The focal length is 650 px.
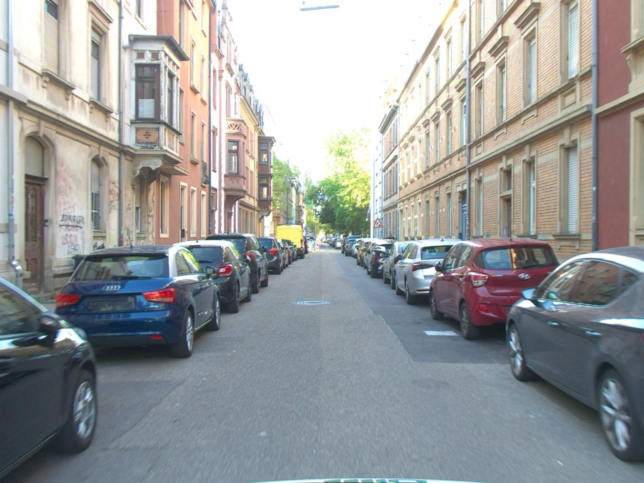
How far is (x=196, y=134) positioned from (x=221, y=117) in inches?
299

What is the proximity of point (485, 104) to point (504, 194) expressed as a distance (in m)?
4.16

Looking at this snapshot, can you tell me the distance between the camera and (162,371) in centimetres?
748

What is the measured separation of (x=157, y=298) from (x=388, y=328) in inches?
169

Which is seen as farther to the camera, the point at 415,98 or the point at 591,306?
the point at 415,98

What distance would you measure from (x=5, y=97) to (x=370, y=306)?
836 cm

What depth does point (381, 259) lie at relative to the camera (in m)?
24.1

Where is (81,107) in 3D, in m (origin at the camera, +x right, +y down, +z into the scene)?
(-6.06, -3.22, 16.56)

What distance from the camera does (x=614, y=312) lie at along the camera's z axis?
16.2ft

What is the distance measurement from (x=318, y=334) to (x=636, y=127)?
7283 millimetres

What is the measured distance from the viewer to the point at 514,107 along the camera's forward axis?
20082mm

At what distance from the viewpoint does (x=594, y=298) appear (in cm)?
533

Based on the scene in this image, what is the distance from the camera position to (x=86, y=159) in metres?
16.9

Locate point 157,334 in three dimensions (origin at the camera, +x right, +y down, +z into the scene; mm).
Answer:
(-2003, 1075, 7970)

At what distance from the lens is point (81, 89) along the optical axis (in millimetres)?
16465

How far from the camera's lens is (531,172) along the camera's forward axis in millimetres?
19021

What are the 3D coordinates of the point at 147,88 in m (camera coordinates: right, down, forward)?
(-5.93, -4.98, 22.35)

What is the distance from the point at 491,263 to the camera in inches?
386

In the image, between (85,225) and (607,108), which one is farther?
(85,225)

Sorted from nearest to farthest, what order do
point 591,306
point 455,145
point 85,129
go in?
point 591,306 → point 85,129 → point 455,145

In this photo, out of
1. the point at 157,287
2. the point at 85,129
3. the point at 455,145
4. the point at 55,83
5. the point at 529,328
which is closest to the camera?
the point at 529,328

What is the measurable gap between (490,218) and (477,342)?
14.0 m

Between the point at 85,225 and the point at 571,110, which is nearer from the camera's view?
the point at 571,110
